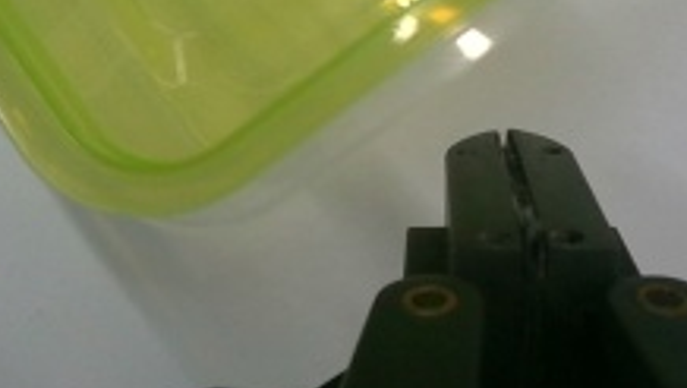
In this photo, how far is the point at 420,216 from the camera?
0.476 ft

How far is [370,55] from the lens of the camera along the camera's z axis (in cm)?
15.1

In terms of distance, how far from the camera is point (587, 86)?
5.72 inches

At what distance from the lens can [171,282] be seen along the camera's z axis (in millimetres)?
150

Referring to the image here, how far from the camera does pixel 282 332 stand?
0.145m

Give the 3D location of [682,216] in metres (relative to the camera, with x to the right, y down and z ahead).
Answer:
(0.072, 0.005, 0.138)

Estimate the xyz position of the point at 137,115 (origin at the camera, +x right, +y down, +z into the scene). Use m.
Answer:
(-0.044, -0.018, 0.157)

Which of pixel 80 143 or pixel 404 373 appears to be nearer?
pixel 404 373

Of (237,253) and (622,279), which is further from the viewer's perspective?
(237,253)

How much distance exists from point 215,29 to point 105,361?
0.074 metres

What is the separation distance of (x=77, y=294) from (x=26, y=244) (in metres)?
0.016

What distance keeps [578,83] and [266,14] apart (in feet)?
0.237

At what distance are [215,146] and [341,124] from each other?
0.027m

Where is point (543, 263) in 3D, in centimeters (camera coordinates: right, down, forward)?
(2.3, 0.8, 7.5)

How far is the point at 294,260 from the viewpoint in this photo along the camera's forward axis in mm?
147

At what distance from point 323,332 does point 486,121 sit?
0.057 meters

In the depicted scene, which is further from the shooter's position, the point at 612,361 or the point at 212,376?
the point at 212,376

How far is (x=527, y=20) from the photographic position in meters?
0.150

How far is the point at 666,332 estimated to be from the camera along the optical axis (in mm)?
63

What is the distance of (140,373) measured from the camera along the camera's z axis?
147mm

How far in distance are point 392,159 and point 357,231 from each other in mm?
17
